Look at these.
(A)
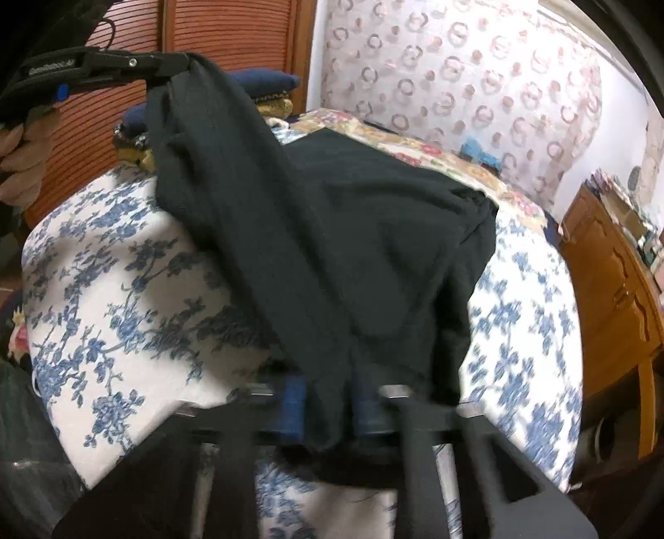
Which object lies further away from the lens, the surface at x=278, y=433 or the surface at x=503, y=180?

surface at x=503, y=180

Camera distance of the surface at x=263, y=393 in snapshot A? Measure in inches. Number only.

3.1

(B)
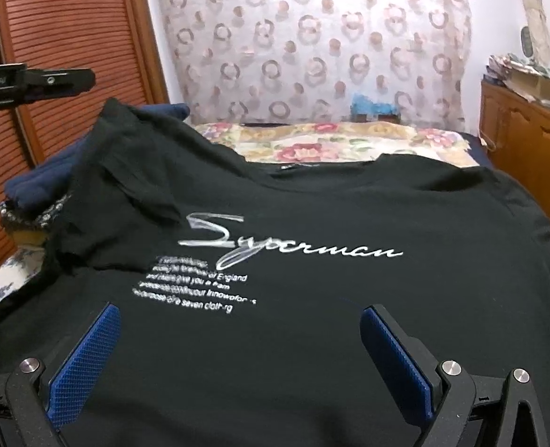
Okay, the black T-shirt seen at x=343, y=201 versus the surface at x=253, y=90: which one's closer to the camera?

black T-shirt seen at x=343, y=201

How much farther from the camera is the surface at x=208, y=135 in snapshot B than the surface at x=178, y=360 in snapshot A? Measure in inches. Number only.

48.9

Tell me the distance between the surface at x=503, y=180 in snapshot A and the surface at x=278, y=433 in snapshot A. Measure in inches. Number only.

85.2

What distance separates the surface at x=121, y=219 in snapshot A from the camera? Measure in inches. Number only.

8.2

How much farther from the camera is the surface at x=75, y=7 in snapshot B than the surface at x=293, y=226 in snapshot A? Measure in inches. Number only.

22.0

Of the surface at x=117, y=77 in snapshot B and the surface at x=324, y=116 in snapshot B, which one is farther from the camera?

surface at x=324, y=116 in snapshot B

